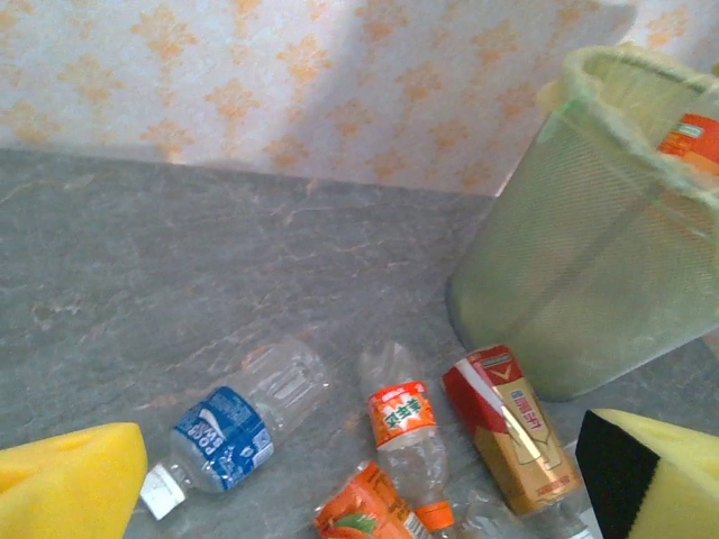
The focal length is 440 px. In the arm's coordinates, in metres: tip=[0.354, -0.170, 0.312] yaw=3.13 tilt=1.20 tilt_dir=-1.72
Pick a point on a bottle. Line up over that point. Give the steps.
Bottle: at (230, 431)
Going straight down, the gripper lands: below the picture
Offset right in the picture ≈ -0.020 m
Offset up in the picture ≈ 0.086 m
Picture right, in the arm's axes = (cos(yaw), sin(yaw)) = (cos(3.13), sin(3.13)) = (-1.000, 0.012)
Picture up, in the arm's axes = (-sin(yaw), cos(yaw)) = (-0.012, -1.000)
Move = offset right × picture right + offset up × picture up = -0.020 × (-1.000, 0.012) + 0.086 × (-0.012, -1.000) = (0.019, -0.086) m
Goal = tip + move = (0.354, -0.170) + (0.019, -0.086) = (0.373, -0.256) m
Distance to move = √(0.019² + (-0.086)²) = 0.088 m
Lined up already (within 0.02 m)? 0.088 ≥ 0.02, so no
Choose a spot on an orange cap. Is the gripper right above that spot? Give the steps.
Orange cap: at (435, 515)
Going straight down, the gripper lands: below the picture
Offset right in the picture ≈ 0.146 m
Offset up in the picture ≈ 0.049 m
Picture right, in the arm's axes = (cos(yaw), sin(yaw)) = (cos(3.13), sin(3.13)) = (-1.000, 0.012)
Picture up, in the arm's axes = (-sin(yaw), cos(yaw)) = (-0.012, -1.000)
Move = offset right × picture right + offset up × picture up = 0.146 × (-1.000, 0.012) + 0.049 × (-0.012, -1.000) = (-0.147, -0.047) m
Goal = tip + move = (0.354, -0.170) + (-0.147, -0.047) = (0.207, -0.217) m
Distance to move = √((-0.147)² + (-0.047)²) = 0.154 m
Lined up (within 0.02 m)? 0.154 ≥ 0.02, so no
